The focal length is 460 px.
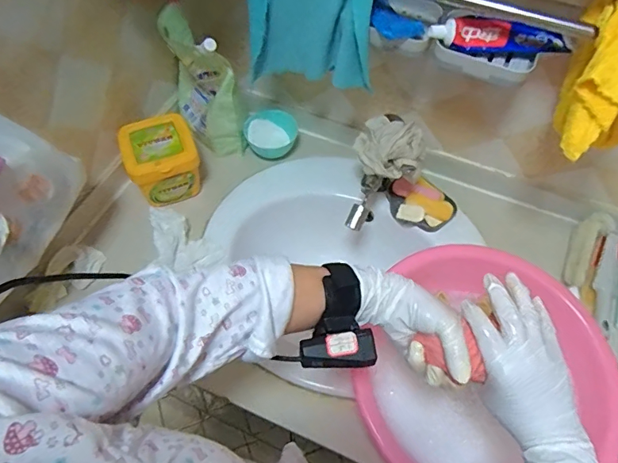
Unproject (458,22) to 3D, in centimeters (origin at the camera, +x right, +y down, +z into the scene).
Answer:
(18.8, -26.3, 58.0)

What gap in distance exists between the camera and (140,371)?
32.4 cm

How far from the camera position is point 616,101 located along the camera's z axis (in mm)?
491

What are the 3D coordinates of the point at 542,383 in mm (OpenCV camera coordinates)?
(205, 134, 406)

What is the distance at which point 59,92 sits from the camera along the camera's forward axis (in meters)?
0.672

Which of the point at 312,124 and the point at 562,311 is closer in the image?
the point at 562,311

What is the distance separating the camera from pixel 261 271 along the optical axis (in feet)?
1.312

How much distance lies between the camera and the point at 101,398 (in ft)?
0.956

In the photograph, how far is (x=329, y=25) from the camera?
629mm

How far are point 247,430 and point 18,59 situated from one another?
1.115m

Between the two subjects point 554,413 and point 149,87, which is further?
point 149,87

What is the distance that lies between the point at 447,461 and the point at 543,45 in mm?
530

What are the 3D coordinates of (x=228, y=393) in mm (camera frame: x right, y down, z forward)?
(-112, 226, 642)

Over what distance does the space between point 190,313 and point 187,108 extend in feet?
2.086

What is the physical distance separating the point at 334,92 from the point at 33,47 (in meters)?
0.491

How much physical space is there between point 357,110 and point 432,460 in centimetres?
59.7

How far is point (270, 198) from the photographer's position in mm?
837

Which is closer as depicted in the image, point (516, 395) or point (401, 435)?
point (516, 395)

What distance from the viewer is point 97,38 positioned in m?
0.685

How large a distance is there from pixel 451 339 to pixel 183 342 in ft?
0.774

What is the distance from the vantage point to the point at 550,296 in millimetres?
626

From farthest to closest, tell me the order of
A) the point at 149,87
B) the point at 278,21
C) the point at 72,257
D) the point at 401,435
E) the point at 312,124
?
1. the point at 312,124
2. the point at 149,87
3. the point at 72,257
4. the point at 278,21
5. the point at 401,435

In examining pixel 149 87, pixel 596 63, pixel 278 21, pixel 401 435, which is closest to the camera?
pixel 596 63
